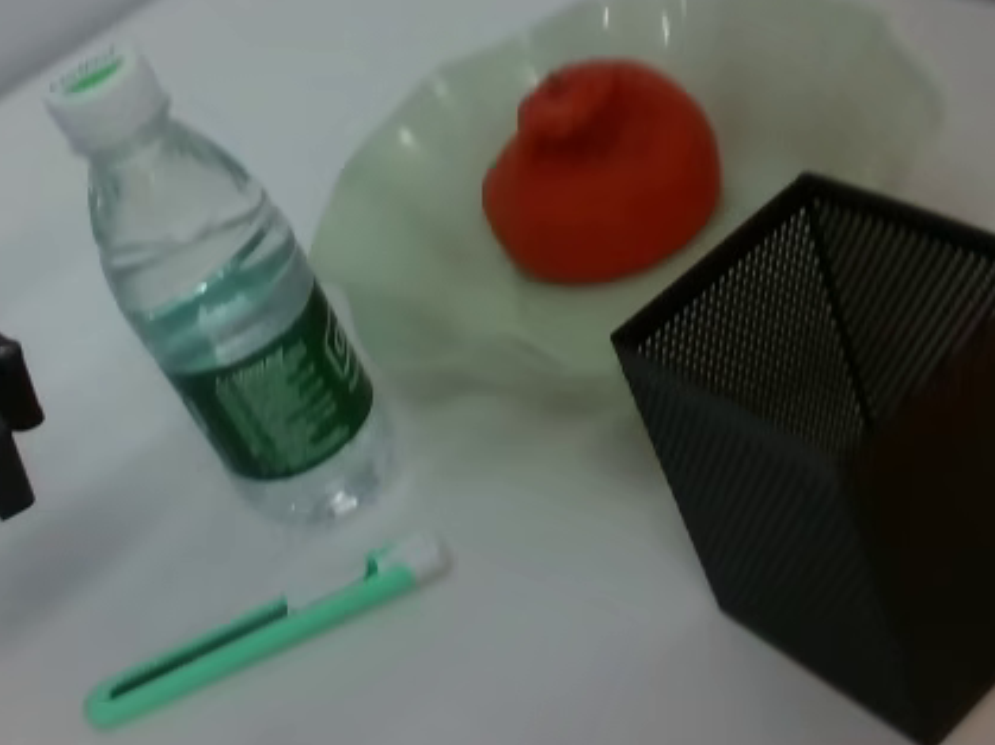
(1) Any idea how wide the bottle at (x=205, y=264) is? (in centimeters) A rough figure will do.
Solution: 6 cm.
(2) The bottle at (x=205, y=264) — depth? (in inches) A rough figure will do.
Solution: 17 in.
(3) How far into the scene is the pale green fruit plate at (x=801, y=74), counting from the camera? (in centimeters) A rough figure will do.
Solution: 53 cm.
